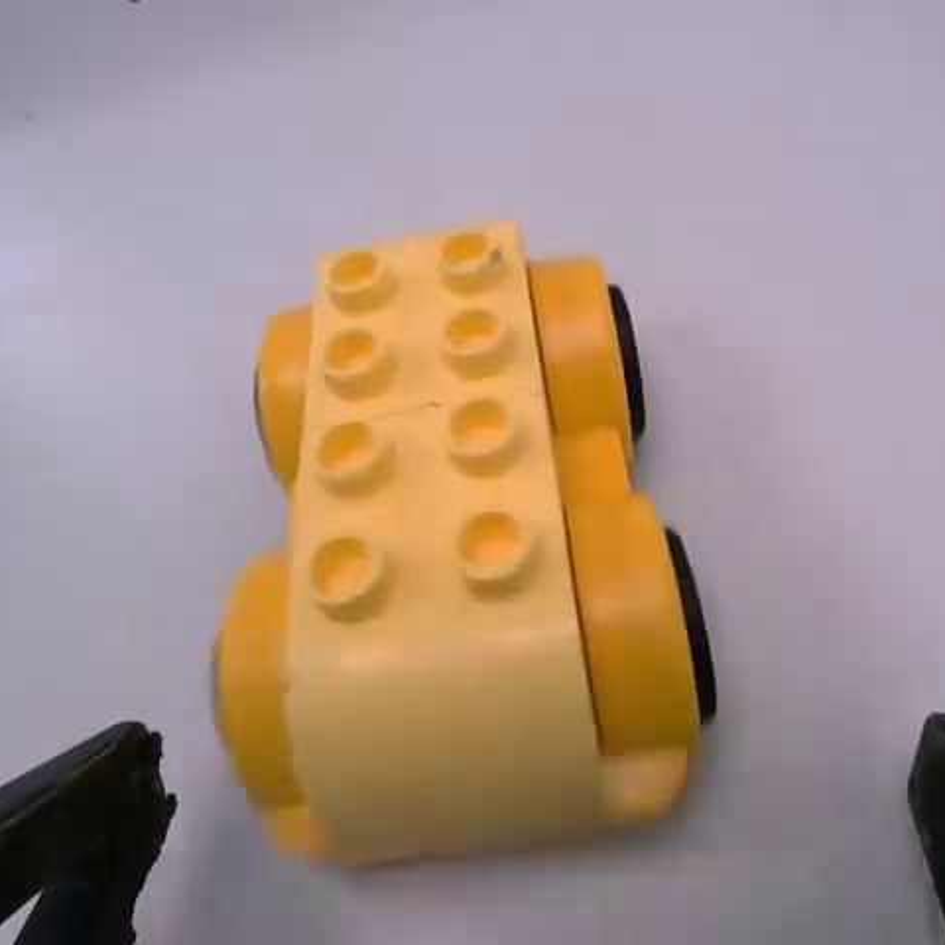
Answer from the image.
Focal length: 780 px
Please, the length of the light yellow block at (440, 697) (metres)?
It comes to about 0.079m.
